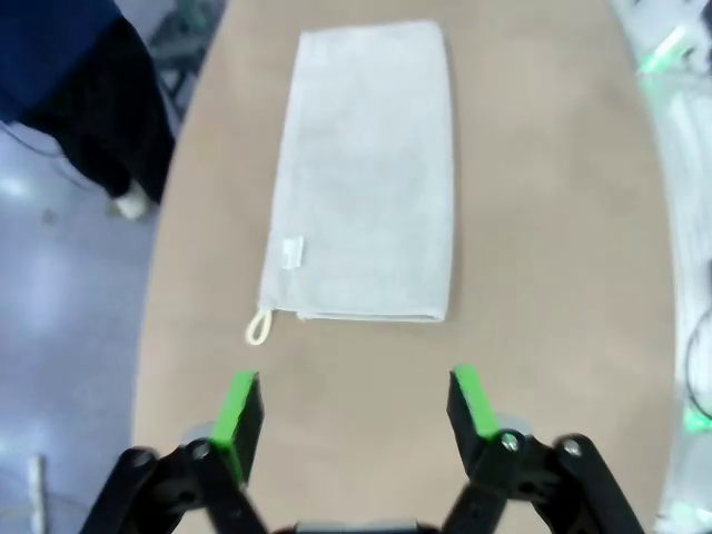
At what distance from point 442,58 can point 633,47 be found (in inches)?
19.61

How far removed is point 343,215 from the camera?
40.6 cm

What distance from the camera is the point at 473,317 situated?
37.5 centimetres

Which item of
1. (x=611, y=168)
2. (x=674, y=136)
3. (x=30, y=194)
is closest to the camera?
(x=611, y=168)

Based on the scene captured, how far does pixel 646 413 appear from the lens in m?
0.33

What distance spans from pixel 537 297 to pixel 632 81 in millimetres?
349

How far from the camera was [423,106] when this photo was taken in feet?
1.38

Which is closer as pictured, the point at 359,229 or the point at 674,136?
the point at 359,229

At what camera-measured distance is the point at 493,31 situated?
440 mm

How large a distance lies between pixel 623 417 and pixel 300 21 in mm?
619

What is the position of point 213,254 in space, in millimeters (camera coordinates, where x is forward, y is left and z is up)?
(414, 151, 23)

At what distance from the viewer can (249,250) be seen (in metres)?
0.41

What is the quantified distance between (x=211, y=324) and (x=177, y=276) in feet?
0.23

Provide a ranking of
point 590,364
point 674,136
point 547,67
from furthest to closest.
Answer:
point 674,136, point 547,67, point 590,364

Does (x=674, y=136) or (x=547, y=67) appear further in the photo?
(x=674, y=136)

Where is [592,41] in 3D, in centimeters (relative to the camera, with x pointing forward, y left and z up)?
(42.7, -33.3, 32.7)

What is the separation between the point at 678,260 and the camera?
49.3 cm

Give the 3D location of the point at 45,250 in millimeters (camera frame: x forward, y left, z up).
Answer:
(1466, 1415, 112)

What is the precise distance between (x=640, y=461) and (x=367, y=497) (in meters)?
0.29

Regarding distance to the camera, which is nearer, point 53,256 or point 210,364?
point 210,364

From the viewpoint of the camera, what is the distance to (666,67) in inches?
21.45

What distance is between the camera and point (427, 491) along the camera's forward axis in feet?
1.12

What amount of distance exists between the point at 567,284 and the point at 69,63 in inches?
38.12
